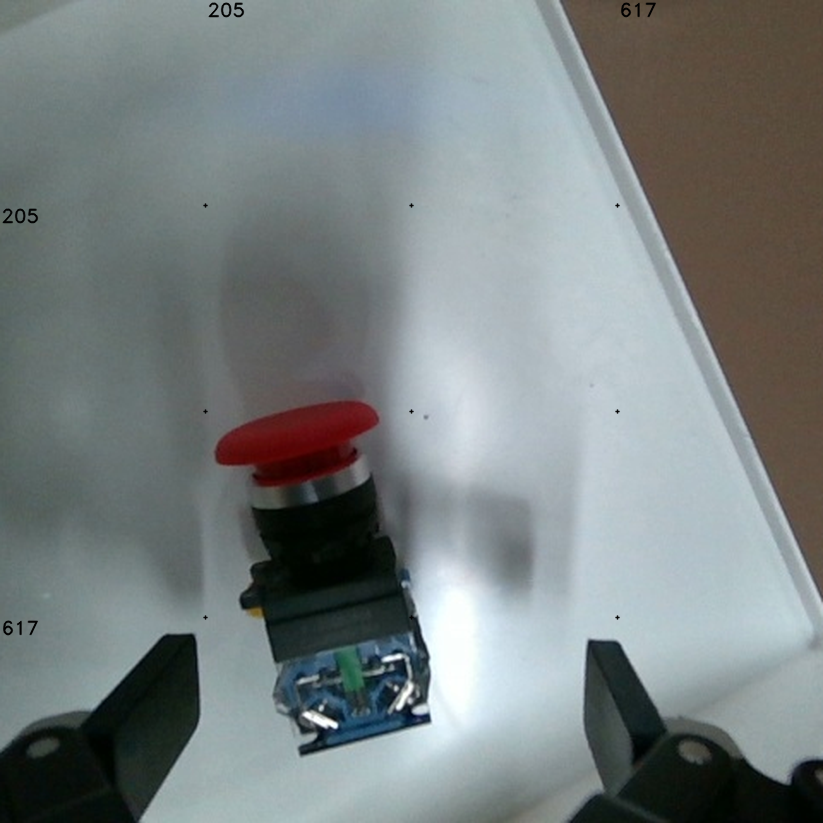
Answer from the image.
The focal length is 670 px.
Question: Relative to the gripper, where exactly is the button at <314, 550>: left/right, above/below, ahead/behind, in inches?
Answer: left by 0.8, then up by 1.1, then back by 0.1

